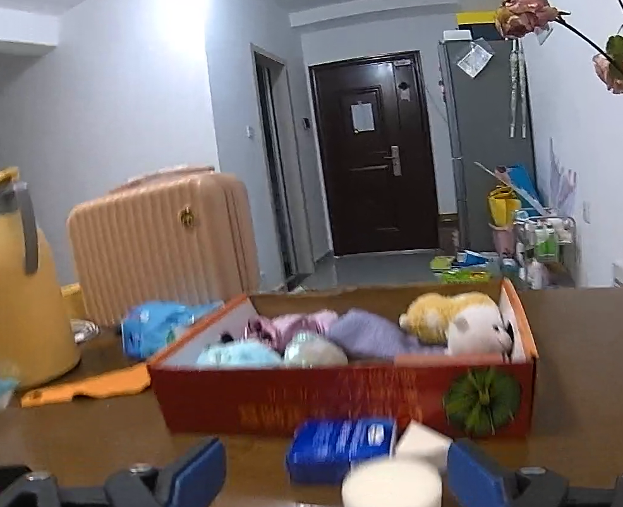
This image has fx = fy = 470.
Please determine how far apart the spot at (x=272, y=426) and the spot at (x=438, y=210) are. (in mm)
4702 mm
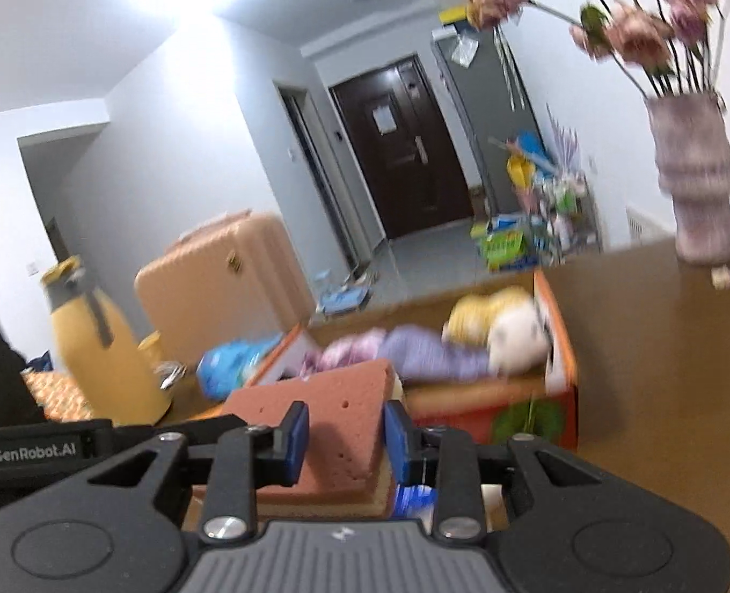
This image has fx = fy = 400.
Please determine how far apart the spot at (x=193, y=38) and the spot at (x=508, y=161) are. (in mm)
2613 mm
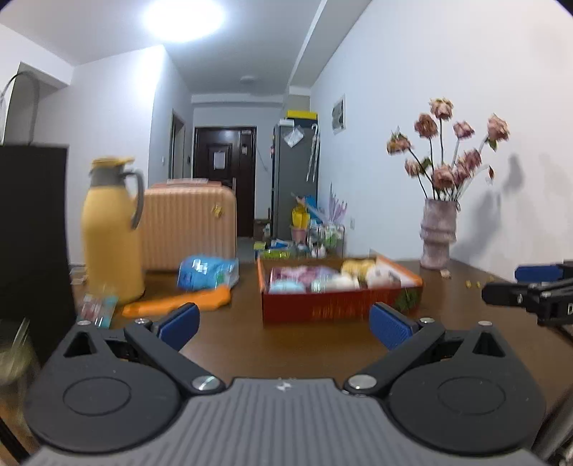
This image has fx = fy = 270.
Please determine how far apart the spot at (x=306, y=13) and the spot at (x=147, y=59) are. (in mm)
1884 mm
